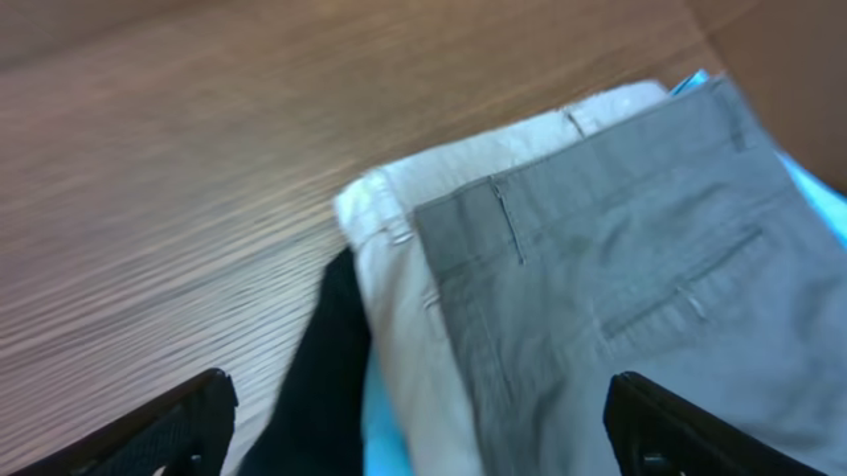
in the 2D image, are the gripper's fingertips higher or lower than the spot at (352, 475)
higher

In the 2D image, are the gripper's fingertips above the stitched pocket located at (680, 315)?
no

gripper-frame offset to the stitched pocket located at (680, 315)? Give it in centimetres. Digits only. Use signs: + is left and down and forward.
(-14.7, 6.9, 13.0)

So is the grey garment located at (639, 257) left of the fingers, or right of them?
right

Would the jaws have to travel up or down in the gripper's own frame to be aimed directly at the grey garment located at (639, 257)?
down

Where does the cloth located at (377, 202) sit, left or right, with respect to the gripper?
left

